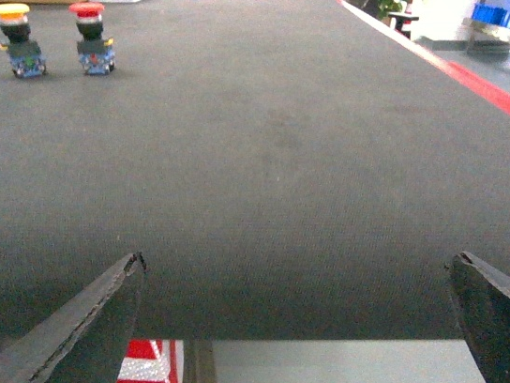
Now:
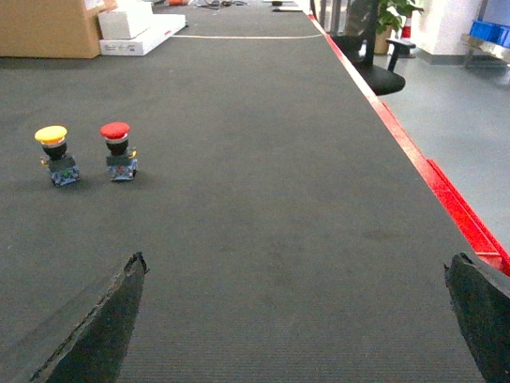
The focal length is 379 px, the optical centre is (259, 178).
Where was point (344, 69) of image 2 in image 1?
[348, 11]
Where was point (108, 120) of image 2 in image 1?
hidden
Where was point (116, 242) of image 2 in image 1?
[82, 115]
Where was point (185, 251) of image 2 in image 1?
[165, 121]
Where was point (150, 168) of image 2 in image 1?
[130, 66]
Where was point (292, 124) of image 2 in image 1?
[294, 42]
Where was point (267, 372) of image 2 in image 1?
[267, 218]
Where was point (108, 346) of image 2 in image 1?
on the gripper
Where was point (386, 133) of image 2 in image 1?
[399, 48]
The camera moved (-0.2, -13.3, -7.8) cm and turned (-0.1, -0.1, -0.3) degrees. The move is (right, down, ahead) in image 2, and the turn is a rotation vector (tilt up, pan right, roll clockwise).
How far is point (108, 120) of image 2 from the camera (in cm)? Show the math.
Same point in image 1: hidden, so can't triangulate
Depth by eye ≈ 73.7 cm
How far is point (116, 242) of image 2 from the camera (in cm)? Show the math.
Same point in image 1: (82, 115)
Lens distortion: small
With the camera's turn undone = (82, 115) rotated by (0.1, 0.1, 0.3) degrees = (83, 113)
Shift in y = 113 - 242 = -129 px
Pixels from centre = 113 - 178 = -65 px
Depth = (focal length * move down - pixels from centre * move ahead) / shift = (379 * (-13.3) - (-65) * (-7.8)) / (-129) = (-5040.7 - 507) / (-129) = -5547.7 / (-129) = 43.0 cm
